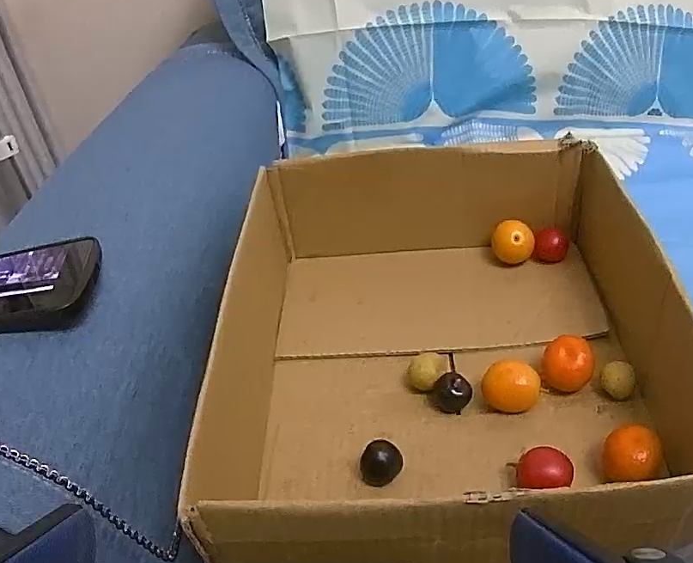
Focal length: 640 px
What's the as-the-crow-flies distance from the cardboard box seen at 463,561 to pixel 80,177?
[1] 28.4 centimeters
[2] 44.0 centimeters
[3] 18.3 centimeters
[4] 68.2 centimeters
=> 2
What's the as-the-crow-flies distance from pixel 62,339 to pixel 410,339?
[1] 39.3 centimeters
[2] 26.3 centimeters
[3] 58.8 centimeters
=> 2
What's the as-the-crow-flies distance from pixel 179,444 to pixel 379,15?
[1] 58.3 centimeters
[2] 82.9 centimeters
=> 1
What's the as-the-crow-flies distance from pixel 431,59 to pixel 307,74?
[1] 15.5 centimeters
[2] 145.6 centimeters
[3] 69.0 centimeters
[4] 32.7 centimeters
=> 1
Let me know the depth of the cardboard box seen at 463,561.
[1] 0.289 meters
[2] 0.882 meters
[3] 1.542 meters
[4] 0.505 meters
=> 1
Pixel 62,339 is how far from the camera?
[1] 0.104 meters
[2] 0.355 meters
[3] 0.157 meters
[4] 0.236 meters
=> 2
